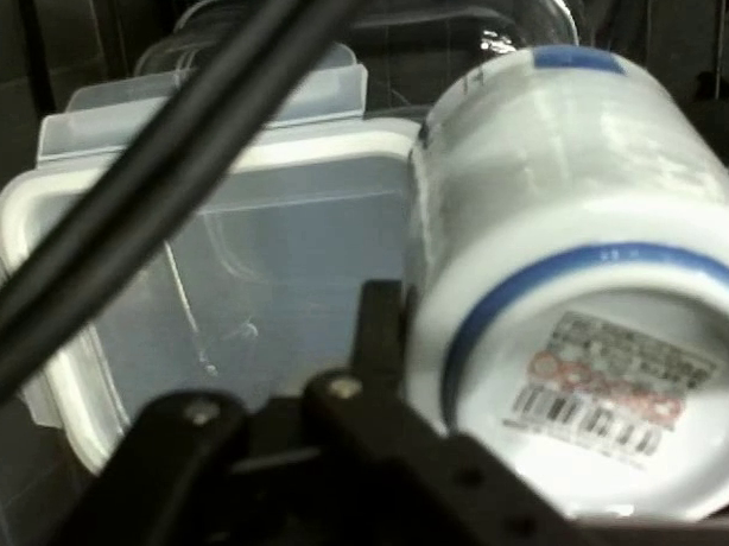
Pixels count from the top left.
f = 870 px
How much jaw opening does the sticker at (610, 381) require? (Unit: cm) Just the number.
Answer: 3
